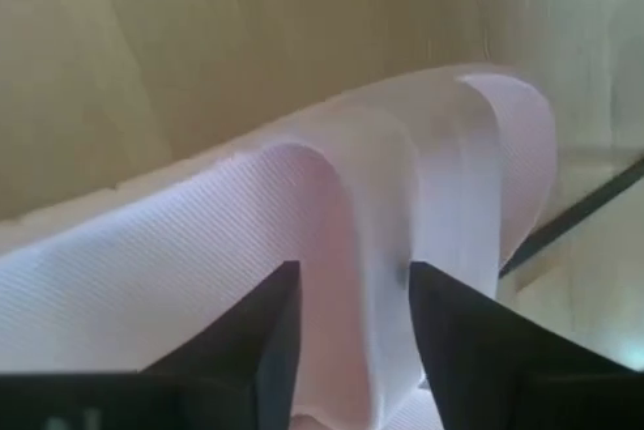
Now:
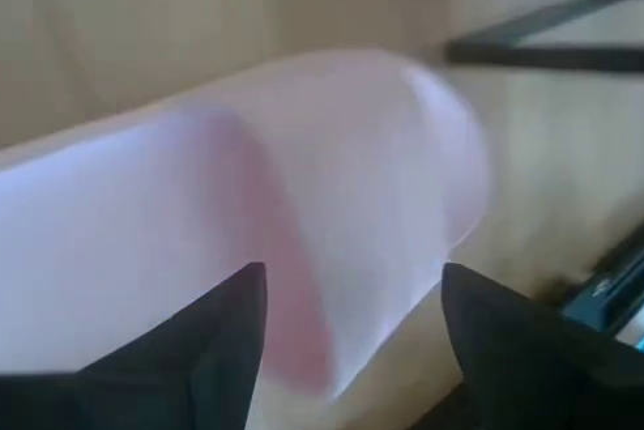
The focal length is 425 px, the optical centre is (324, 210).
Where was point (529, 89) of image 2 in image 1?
[544, 289]
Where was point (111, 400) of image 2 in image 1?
on the gripper
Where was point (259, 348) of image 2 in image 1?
on the gripper
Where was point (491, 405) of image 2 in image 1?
on the gripper
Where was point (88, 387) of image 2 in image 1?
on the gripper
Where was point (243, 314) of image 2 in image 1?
on the gripper
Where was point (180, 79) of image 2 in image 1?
hidden
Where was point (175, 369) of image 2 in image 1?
on the gripper
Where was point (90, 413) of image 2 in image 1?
on the gripper
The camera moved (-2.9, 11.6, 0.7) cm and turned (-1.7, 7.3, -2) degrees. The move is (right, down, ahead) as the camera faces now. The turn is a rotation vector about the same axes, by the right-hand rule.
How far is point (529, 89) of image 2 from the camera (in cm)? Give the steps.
In image 1: (544, 289)
Lens distortion: small
Without the rotation = (544, 289) rotated by (1.7, -7.3, 2) degrees = (476, 278)
Disparity in y = 278 - 89 = 189 px
Pixels from centre = 278 - 210 = 68 px
Depth = (focal length * move down - pixels from centre * move ahead) / disparity = (425 * 11.6 - 68 * 0.7) / 189 = (4930 - 47.6) / 189 = 4882.4 / 189 = 25.8 cm
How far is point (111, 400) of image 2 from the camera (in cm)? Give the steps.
In image 1: it moves with the camera, so can't triangulate
Depth ≈ 4.2 cm
